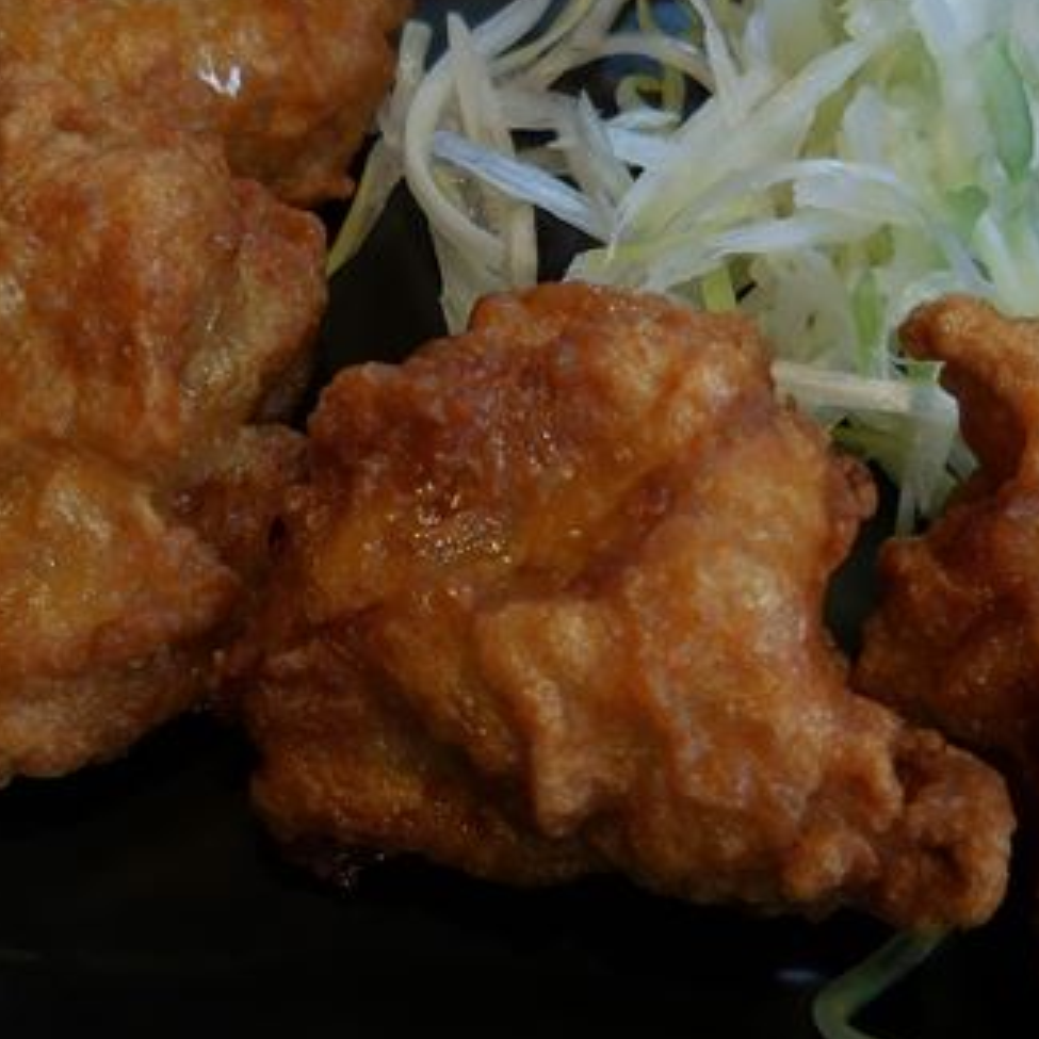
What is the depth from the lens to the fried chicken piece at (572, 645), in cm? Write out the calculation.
Edges: (250, 790), (1007, 790)
Real size across the line of sight ≈ 7.5 cm
Size in pixels = 1007 - 250 = 757 px
Focal length ≈ 1950 px
Distance from the camera = focal length * real size / size in pixels = 1950 * 7.5 / 757 = 19.3 cm
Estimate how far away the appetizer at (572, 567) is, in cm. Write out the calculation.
Edges: (250, 790), (1007, 790)
Real size across the line of sight ≈ 7.5 cm
Size in pixels = 1007 - 250 = 757 px
Distance from the camera = focal length * real size / size in pixels = 1950 * 7.5 / 757 = 19.3 cm
